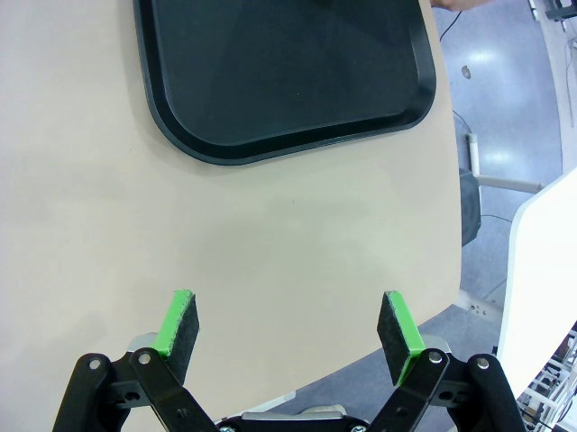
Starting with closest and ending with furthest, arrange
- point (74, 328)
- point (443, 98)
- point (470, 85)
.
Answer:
1. point (74, 328)
2. point (443, 98)
3. point (470, 85)

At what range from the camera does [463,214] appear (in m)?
1.011

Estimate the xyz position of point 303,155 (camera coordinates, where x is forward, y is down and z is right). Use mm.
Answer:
(260, -56, 11)

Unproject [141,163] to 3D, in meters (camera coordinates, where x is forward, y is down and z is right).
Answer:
(0.212, -0.043, -0.105)

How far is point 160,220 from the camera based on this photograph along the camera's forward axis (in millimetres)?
225

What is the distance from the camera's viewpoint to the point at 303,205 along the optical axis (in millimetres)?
269

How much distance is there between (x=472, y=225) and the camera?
1041mm

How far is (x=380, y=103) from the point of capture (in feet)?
0.902

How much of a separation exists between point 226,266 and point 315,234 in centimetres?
8.0

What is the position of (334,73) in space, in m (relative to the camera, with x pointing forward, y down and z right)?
(0.252, -0.127, 0.038)

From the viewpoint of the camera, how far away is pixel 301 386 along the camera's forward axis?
30.7 cm

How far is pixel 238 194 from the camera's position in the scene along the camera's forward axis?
0.805 feet

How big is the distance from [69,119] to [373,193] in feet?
0.857

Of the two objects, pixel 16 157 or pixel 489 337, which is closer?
pixel 16 157

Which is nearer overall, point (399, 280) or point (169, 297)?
point (169, 297)

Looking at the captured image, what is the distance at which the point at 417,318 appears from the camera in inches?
13.96

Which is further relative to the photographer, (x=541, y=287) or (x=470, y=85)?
(x=470, y=85)

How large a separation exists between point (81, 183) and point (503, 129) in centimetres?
206.1

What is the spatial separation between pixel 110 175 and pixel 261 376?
221mm

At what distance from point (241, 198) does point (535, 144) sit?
2421 millimetres

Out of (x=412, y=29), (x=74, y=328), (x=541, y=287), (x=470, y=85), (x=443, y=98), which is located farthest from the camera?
(x=470, y=85)

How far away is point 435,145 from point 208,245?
249mm

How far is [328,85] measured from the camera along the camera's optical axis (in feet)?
0.828
